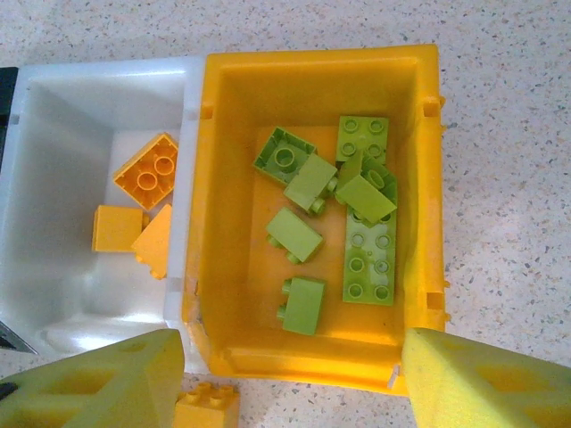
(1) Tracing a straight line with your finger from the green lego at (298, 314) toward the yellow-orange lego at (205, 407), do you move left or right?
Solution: left
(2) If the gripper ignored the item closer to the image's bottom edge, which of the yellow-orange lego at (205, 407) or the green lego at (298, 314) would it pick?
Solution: the green lego
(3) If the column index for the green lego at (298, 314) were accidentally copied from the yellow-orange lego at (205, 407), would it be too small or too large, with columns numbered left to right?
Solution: too small
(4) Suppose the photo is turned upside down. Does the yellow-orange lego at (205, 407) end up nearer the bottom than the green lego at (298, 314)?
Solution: no
